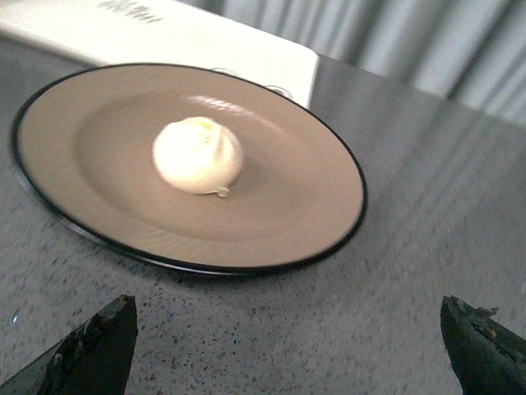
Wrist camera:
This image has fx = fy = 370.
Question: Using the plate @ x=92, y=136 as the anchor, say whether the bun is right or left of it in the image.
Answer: right

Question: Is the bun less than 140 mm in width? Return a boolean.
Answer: true

